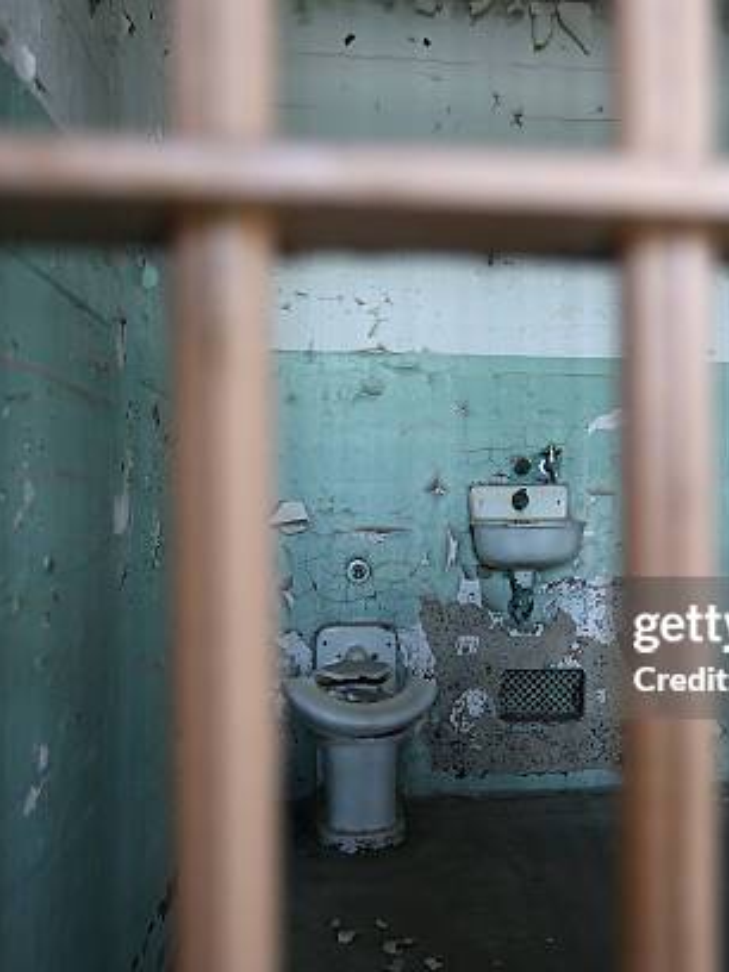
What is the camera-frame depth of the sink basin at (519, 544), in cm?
282.6
